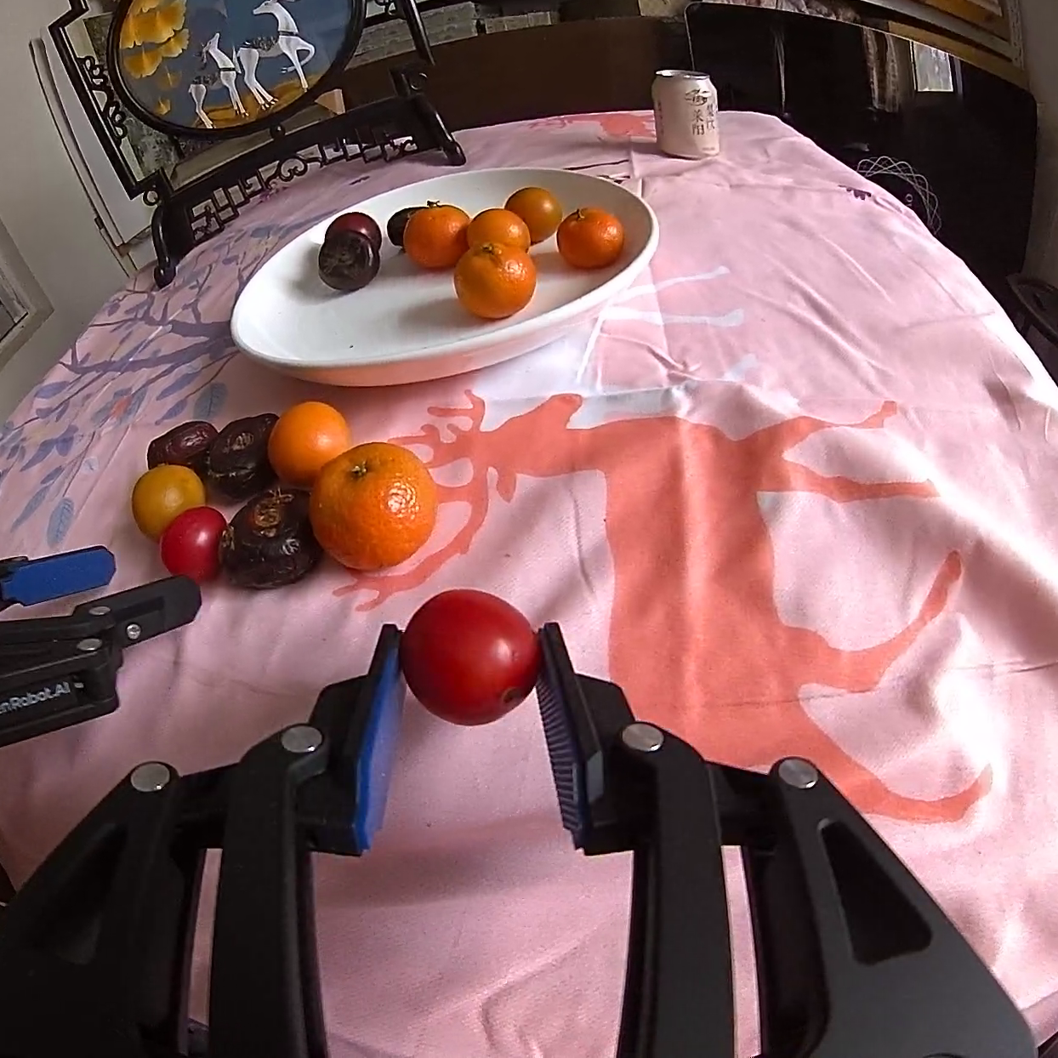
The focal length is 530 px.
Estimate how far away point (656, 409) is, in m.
0.20
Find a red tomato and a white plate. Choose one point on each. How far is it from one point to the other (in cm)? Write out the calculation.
Red tomato: pixel (469, 649), depth ≈ 10.4 cm
White plate: pixel (394, 330), depth ≈ 27.0 cm
Offset in the image plane ≈ 13.2 cm
Depth offset = 27.0 - 10.4 = 16.6 cm
Distance = √(offset in the image plane² + depth offset²) = √(13.2² + 16.6²) = 21.2 cm
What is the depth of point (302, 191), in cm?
56.6
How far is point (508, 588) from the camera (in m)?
0.17
